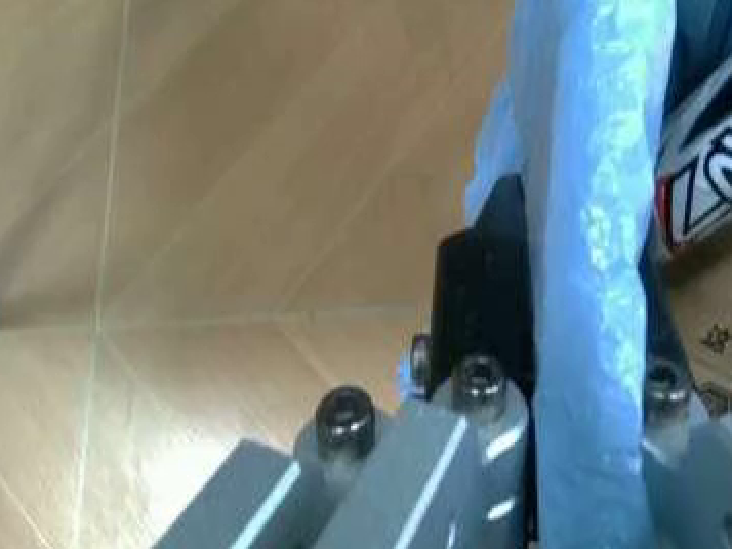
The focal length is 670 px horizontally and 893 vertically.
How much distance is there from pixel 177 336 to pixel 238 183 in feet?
0.50

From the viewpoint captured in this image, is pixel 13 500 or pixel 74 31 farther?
pixel 74 31

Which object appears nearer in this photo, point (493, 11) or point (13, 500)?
point (13, 500)

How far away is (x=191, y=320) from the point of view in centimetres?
80.2

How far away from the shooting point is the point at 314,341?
31.51 inches

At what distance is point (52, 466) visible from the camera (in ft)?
2.52

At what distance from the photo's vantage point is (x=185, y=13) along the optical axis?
2.926ft

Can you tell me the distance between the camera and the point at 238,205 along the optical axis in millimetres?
833

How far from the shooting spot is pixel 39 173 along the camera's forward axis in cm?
84.1

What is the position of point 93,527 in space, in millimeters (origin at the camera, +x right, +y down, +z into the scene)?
(-276, 194, 754)

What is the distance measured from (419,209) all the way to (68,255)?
15.84 inches

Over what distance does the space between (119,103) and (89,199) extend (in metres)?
0.10

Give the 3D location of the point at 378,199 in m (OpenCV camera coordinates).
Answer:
(0.018, -0.070, 0.838)

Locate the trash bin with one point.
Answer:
(601, 216)

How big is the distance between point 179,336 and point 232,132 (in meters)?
0.20

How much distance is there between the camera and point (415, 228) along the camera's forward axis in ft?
2.73

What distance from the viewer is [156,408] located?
781 millimetres
